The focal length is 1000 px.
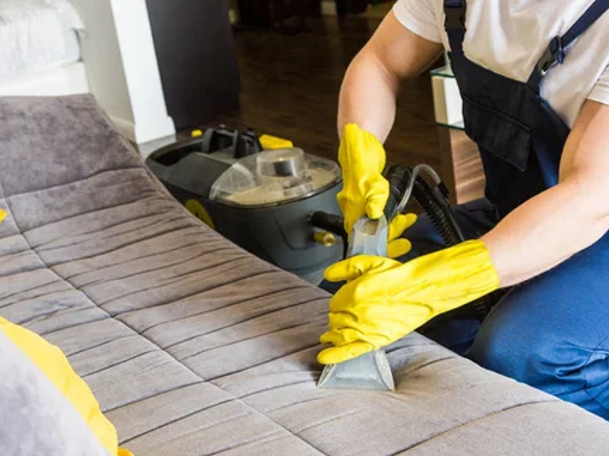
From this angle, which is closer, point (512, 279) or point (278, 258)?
point (512, 279)

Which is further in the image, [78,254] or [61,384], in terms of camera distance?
[78,254]

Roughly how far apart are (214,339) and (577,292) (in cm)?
55

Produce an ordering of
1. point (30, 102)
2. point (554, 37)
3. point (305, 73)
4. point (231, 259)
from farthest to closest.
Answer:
point (305, 73), point (30, 102), point (231, 259), point (554, 37)

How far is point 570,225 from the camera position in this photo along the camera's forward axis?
1.38 meters

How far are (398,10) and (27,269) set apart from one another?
0.85 m

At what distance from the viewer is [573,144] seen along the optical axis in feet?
4.74

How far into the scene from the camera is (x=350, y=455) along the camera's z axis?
1.18 m

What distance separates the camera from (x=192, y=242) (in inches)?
75.6

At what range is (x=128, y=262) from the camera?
73.8 inches

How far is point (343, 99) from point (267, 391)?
69 cm

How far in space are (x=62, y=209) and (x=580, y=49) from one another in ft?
3.72

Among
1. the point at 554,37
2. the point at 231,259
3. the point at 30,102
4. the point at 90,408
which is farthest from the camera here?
the point at 30,102

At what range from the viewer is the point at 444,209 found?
5.34 ft

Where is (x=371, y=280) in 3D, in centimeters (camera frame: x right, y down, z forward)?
(9, 7, 136)

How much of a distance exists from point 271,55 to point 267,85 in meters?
0.75

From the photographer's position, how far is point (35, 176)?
6.98ft

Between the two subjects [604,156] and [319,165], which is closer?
[604,156]

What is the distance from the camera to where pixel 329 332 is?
1.42 m

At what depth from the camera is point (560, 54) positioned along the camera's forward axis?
59.0 inches

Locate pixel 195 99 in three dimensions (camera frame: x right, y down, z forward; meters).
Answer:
(-0.49, -0.58, 4.48)

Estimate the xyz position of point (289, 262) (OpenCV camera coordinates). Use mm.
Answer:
(-35, 81, 2367)

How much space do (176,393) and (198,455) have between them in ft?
0.60
